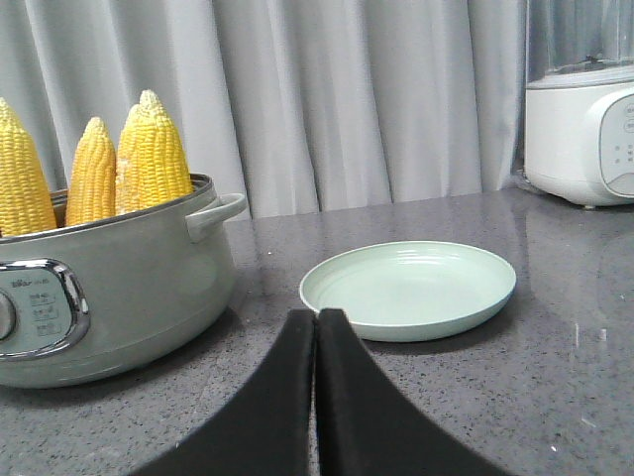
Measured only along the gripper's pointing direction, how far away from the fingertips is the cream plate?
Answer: 326 mm
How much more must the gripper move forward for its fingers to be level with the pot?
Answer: 226 mm
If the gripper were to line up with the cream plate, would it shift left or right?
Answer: Right
